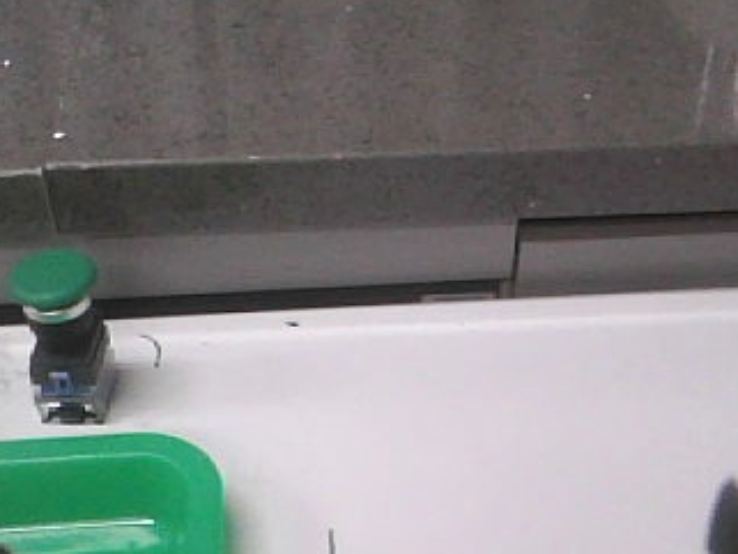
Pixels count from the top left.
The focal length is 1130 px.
1. Find the distance between pixel (x=90, y=311) and pixel (x=306, y=272).
A. 129 mm B. 59 mm C. 27 mm
A.
2. Give me the depth of pixel (x=26, y=444).
A. 468 mm B. 1463 mm C. 1000 mm D. 684 mm
A.
3. How far away does pixel (x=5, y=254) sit from the point where this was shot?
A. 1072 mm B. 562 mm
B.
4. which is deeper pixel (x=139, y=442) or pixel (x=306, y=272)
A. pixel (x=306, y=272) B. pixel (x=139, y=442)
A.
